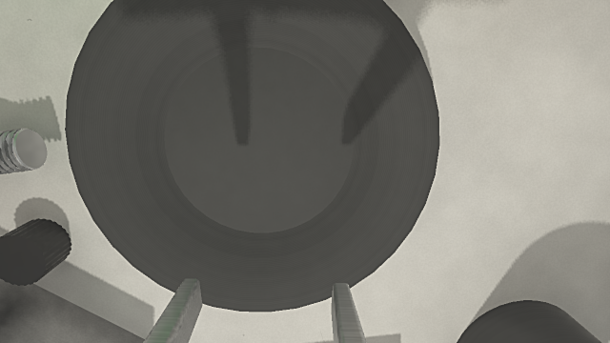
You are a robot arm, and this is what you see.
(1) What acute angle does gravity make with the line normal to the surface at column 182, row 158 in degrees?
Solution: 0
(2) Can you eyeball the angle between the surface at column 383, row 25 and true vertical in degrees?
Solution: 66
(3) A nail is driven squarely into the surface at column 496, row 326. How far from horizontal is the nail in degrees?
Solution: 0
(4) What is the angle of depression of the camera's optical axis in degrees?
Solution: 75
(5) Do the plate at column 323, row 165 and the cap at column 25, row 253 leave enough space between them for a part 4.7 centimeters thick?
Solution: Nope
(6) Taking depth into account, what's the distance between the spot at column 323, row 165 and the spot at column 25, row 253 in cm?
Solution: 13.2
